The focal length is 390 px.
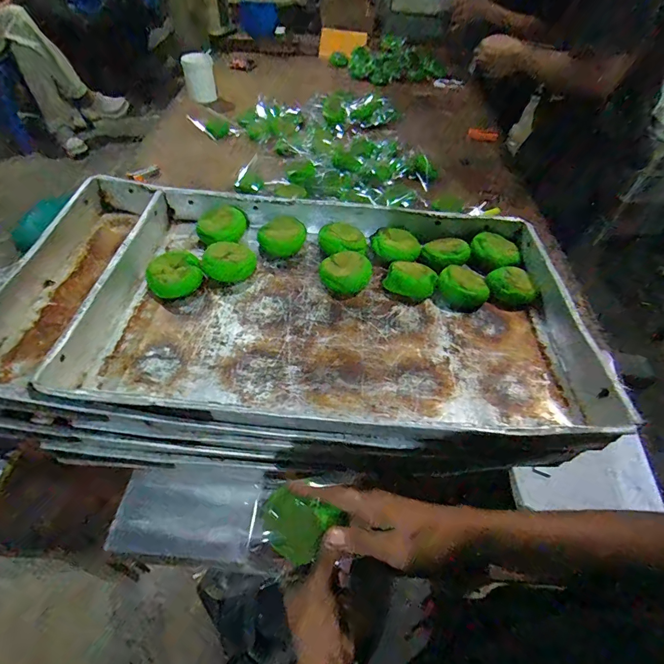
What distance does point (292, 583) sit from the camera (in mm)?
376

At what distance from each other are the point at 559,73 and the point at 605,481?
36.63 inches

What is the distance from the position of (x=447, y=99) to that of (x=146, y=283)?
1.629 m

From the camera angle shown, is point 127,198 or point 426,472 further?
point 127,198

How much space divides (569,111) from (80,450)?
1286 millimetres

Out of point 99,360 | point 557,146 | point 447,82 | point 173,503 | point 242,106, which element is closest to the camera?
point 99,360

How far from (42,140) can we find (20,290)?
2320mm

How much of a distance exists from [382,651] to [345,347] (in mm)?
317

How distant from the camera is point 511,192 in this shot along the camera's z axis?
1.107 metres

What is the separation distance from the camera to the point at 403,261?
0.621 meters

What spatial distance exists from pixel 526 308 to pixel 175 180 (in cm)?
108.8

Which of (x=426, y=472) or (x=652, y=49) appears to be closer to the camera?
(x=426, y=472)

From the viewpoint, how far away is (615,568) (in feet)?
1.070

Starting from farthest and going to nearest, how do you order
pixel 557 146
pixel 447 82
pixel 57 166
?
1. pixel 57 166
2. pixel 447 82
3. pixel 557 146

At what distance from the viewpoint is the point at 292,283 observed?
23.68 inches

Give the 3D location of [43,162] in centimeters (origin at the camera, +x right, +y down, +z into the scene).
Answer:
(-164.1, -96.4, 223.3)

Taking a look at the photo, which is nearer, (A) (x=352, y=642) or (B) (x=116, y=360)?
(A) (x=352, y=642)

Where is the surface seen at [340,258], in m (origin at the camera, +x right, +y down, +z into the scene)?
(0.013, -0.114, 0.604)

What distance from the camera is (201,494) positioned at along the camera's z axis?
593 mm

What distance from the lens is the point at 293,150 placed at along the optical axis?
1.188 meters

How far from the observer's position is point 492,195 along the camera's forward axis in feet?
3.625

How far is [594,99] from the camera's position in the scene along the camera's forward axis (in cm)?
98.9

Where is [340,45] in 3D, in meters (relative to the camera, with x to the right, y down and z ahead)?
(0.034, -1.185, 1.621)
